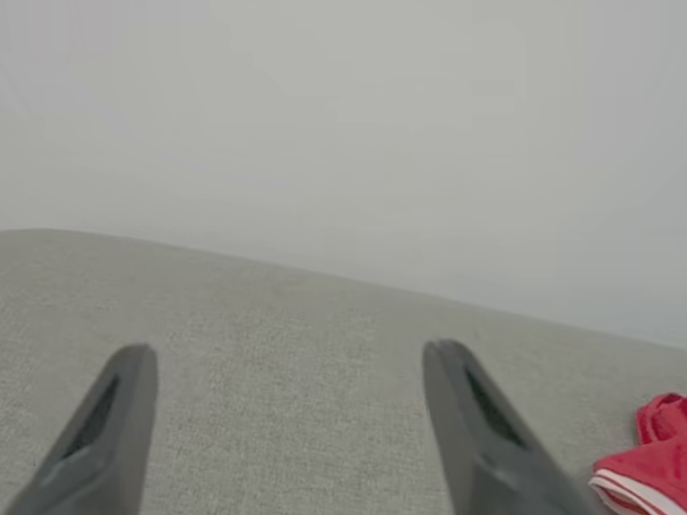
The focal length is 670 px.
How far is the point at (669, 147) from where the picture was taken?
25 in
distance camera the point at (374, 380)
15 in
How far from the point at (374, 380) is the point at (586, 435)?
5 in
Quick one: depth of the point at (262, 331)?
17 in
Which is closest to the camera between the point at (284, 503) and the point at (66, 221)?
The point at (284, 503)
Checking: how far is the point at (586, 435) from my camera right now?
15 in
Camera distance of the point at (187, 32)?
23 in
